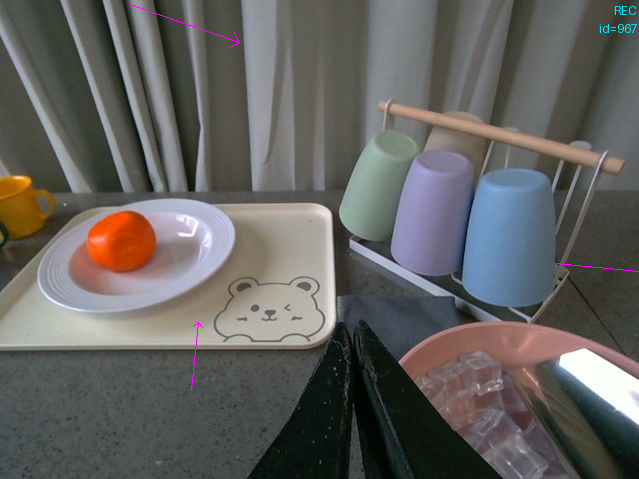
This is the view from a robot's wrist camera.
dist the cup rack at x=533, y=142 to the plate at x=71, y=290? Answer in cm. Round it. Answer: 48cm
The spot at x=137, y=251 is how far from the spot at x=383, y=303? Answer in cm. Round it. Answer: 29cm
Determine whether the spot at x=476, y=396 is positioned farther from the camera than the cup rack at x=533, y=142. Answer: no
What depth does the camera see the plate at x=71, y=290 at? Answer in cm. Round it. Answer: 42cm
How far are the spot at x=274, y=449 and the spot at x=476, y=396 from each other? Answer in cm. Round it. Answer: 25cm
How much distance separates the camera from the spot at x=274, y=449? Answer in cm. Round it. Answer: 6cm
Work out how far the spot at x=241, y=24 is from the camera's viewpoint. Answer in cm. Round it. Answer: 52cm
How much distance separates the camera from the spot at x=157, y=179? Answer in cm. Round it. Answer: 65cm
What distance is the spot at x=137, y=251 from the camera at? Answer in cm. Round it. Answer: 46cm
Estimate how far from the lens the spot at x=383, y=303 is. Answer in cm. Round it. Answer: 41cm
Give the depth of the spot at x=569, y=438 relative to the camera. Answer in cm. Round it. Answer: 26cm
